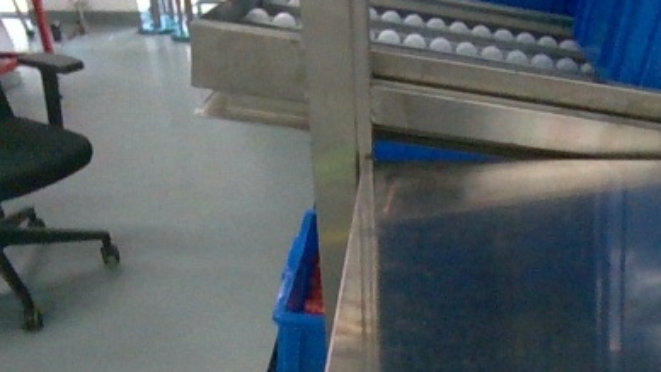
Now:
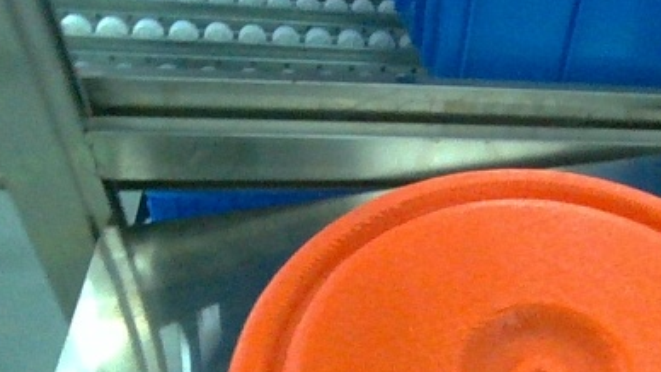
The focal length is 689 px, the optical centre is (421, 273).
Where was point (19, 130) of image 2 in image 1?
[330, 77]
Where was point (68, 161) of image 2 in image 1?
[355, 105]
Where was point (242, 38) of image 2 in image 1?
[459, 51]
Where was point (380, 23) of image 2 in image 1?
[565, 53]
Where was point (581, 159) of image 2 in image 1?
out of view
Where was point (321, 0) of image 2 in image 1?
[514, 35]
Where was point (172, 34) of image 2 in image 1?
[407, 42]
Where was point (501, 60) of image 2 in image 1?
out of view
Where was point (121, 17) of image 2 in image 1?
hidden
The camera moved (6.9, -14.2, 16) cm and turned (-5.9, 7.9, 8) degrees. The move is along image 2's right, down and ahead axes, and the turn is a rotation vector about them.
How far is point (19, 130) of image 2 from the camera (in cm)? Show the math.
Match in image 1: (330, 77)
Lens distortion: small
Corrected for the turn = (330, 77) rotated by (5.9, -7.9, -8) degrees = (192, 13)
Parallax in x = 192 − 19 = 173 px
Pixels from centre = 192 − 421 = -229 px
Depth = (focal length × move right − pixels from centre × move ahead) / parallax = (689 × 6.9 − (-229) × 16) / 173 = (4754.1 − (-3664)) / 173 = 8418.1 / 173 = 48.7 cm
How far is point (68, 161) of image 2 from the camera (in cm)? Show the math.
Match in image 1: (355, 105)
Lens distortion: small
Corrected for the turn = (355, 105) rotated by (5.9, -7.9, -8) degrees = (224, 41)
Parallax in x = 224 − 68 = 156 px
Pixels from centre = 224 − 421 = -197 px
Depth = (focal length × move right − pixels from centre × move ahead) / parallax = (689 × 6.9 − (-197) × 16) / 156 = (4754.1 − (-3152)) / 156 = 7906.1 / 156 = 50.7 cm
